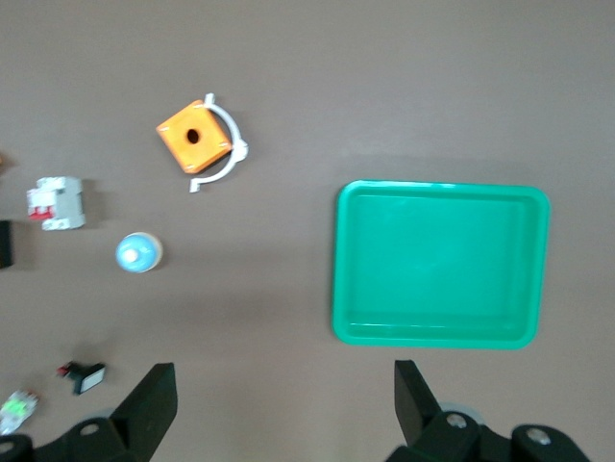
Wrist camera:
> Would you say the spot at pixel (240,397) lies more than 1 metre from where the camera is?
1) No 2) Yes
1) No
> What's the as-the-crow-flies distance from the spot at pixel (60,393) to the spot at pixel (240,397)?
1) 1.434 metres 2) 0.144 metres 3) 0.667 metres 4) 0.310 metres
4) 0.310 metres
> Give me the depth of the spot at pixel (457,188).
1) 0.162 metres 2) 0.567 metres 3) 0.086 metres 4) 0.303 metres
2) 0.567 metres
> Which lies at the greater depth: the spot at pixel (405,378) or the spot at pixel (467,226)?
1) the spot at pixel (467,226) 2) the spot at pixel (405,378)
1) the spot at pixel (467,226)
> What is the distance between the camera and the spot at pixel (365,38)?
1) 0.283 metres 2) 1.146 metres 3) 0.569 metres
3) 0.569 metres
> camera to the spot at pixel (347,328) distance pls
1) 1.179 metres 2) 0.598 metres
2) 0.598 metres
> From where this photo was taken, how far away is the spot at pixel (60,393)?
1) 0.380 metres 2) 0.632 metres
2) 0.632 metres
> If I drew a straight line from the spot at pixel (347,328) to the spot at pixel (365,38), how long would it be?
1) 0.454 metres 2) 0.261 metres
1) 0.454 metres
